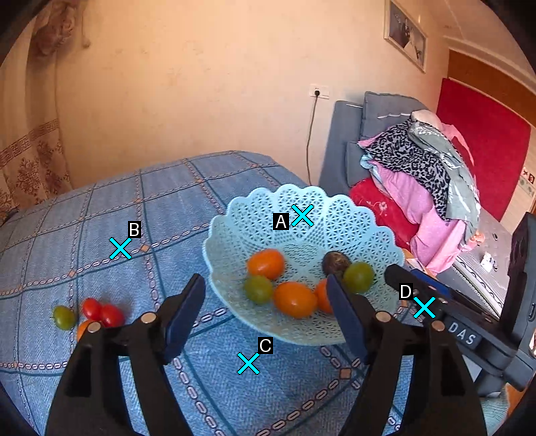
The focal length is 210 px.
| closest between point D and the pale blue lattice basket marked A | point D |
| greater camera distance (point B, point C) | point B |
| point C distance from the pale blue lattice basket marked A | 203 millimeters |
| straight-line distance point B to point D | 339 millimeters |
